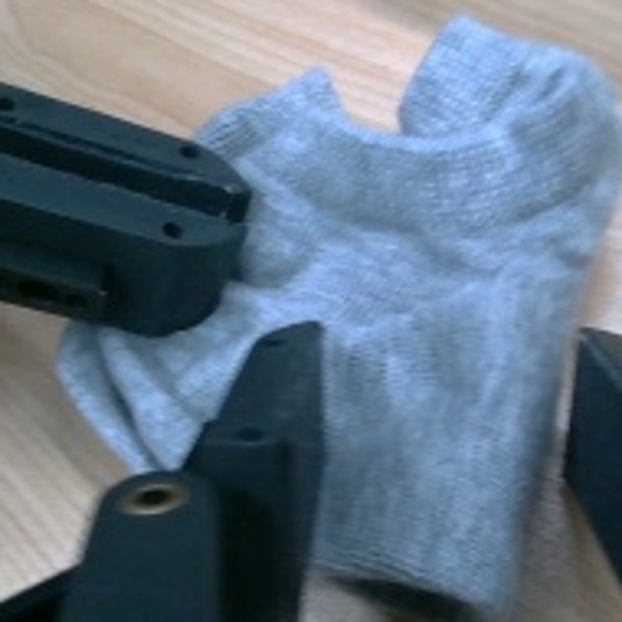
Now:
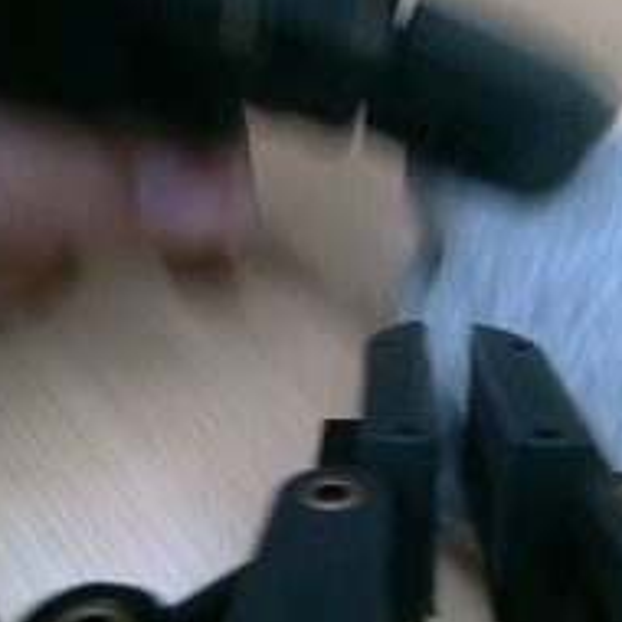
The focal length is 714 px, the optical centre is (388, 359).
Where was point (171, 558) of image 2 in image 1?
out of view
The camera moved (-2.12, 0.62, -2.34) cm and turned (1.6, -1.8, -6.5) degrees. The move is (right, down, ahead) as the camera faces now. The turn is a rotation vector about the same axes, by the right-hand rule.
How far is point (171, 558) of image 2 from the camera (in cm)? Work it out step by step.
In image 1: out of view, so can't triangulate
Depth ≈ 13.4 cm
